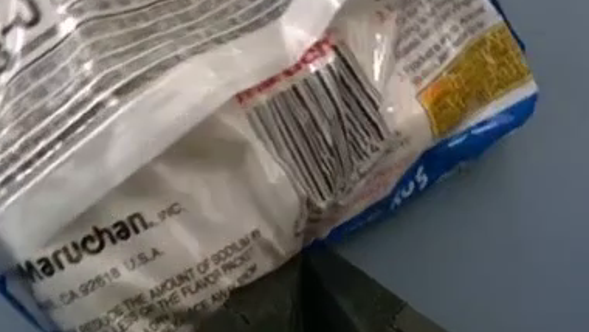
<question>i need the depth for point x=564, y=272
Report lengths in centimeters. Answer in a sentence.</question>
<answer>The range from the camera to point x=564, y=272 is 12.1 centimeters.</answer>
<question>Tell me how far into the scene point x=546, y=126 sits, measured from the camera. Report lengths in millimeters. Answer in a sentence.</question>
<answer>In camera coordinates, point x=546, y=126 has a depth of 140 millimeters.</answer>
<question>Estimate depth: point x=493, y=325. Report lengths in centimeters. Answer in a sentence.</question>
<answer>Along the camera's viewing axis, point x=493, y=325 is 11.4 centimeters out.</answer>
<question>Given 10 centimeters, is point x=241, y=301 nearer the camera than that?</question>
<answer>yes</answer>
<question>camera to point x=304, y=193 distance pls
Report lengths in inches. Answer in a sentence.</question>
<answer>The z-distance from the camera to point x=304, y=193 is 3.4 inches.</answer>
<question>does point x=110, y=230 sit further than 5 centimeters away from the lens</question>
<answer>yes</answer>
